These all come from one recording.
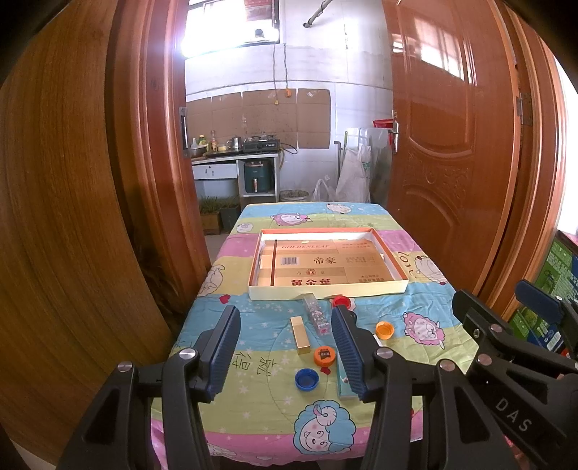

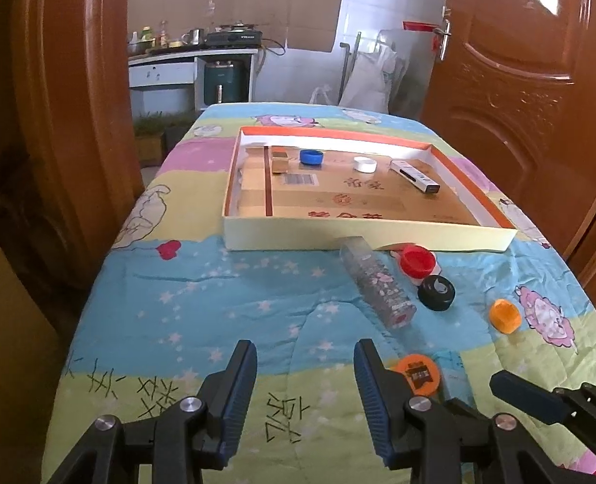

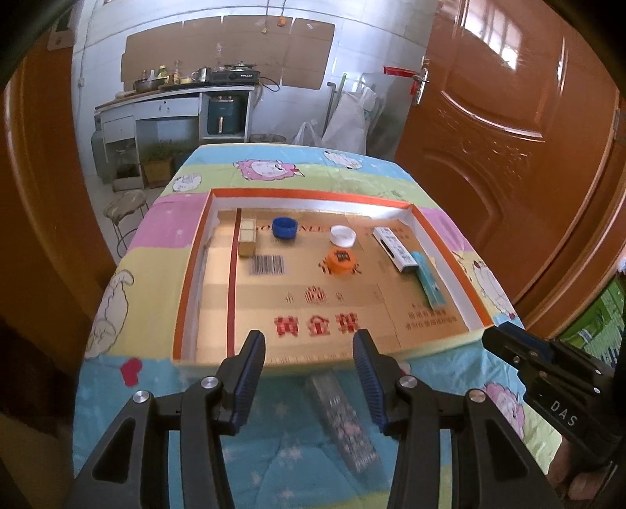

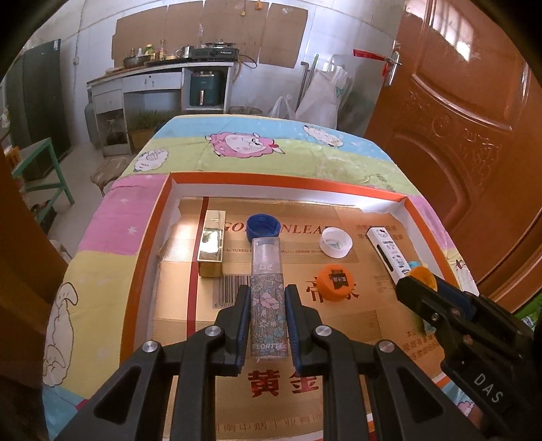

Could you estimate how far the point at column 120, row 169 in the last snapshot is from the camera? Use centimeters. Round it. Approximately 84 cm.
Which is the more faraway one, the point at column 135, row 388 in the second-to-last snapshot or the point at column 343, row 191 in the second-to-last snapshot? The point at column 343, row 191 in the second-to-last snapshot.
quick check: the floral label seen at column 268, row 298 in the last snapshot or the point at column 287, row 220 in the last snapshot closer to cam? The floral label seen at column 268, row 298 in the last snapshot.
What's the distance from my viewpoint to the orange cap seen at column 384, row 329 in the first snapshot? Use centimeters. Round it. Approximately 31 cm.
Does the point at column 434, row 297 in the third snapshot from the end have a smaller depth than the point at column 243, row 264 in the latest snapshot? No.
